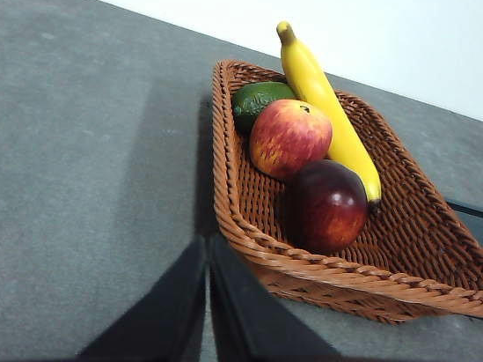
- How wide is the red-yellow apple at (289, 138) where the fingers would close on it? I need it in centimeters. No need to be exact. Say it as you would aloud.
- seven centimetres
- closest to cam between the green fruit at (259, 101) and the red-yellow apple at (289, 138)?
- the red-yellow apple
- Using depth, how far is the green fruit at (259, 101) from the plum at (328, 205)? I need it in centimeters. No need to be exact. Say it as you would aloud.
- fifteen centimetres
